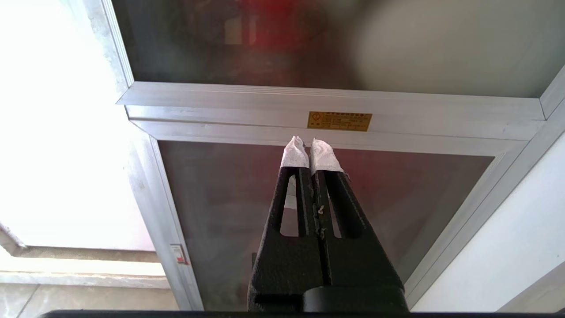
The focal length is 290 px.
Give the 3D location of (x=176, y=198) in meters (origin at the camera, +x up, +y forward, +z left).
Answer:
(-0.071, 0.518, 0.196)

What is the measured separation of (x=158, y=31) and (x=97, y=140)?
0.47 m

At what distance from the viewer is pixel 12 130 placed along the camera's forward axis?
653 millimetres

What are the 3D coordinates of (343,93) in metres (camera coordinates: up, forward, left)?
(0.087, 0.374, -0.078)

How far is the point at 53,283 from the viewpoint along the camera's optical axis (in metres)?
1.06

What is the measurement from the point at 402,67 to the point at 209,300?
2.480 ft

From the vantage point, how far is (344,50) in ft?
1.12

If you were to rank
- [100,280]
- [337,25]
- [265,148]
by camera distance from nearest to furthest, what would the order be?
1. [337,25]
2. [265,148]
3. [100,280]

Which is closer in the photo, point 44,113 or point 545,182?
point 545,182

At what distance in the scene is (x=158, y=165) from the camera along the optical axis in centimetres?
46.6

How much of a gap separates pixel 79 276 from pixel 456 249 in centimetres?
122.3

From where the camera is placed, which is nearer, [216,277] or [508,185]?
[508,185]

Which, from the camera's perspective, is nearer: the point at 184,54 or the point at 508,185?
the point at 184,54

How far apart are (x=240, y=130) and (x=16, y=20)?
47.3cm

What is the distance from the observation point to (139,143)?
43.5 cm

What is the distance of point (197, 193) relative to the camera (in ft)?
1.65

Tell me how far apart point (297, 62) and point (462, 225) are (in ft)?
1.52

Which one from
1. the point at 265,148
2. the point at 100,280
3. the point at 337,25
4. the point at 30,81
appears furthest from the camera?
the point at 100,280

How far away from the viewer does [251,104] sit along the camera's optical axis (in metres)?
0.38

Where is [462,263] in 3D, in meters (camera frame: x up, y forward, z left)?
(-0.227, 0.617, -0.390)

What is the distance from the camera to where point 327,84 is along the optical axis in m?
0.37

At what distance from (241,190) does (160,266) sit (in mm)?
727

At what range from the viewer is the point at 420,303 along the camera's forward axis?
0.78 meters
